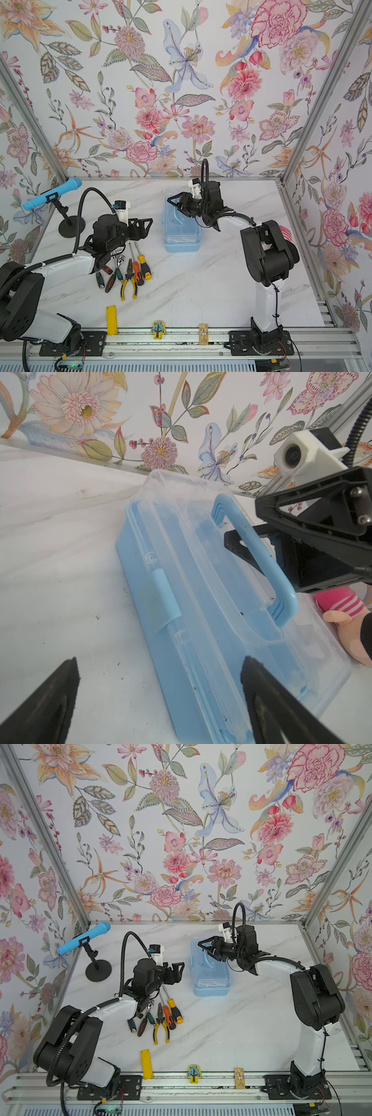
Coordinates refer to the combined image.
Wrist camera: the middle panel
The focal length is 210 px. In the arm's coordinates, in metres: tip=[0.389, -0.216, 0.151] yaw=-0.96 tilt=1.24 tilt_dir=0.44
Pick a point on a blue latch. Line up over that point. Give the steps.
Blue latch: at (161, 597)
Spot straight below the gripper: (87, 713)
Gap right in the picture ≈ 0.035 m
Gap up in the picture ≈ 0.079 m
Picture right, in the arm's axes = (cos(yaw), sin(yaw)) = (cos(-0.96), sin(-0.96)) = (0.574, -0.819)
Picture up, in the arm's axes = (-sin(yaw), cos(yaw)) = (0.819, 0.574)
Move = gap right · picture right + gap up · picture up = 0.035 · (0.574, -0.819) + 0.079 · (0.819, 0.574) = (0.085, 0.017) m
Target = tip + move = (0.389, -0.216) + (0.085, 0.017) = (0.474, -0.199) m
Length of the move = √(0.085² + 0.017²) = 0.087 m
Lined up to begin with (within 0.02 m)? 0.087 ≥ 0.02, so no
